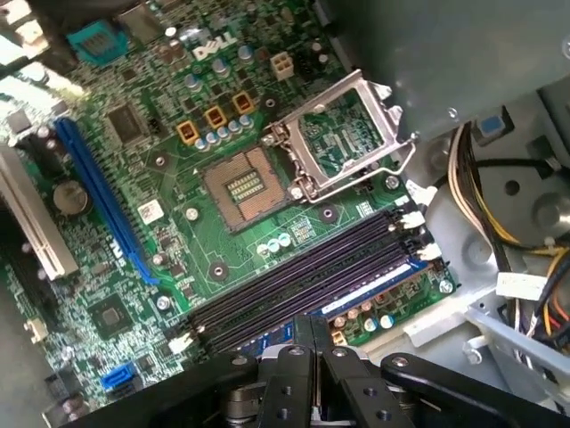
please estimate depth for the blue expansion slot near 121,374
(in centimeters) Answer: 20.8
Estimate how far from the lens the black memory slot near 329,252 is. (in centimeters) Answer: 20.9
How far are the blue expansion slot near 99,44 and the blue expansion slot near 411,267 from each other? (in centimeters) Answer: 21.3
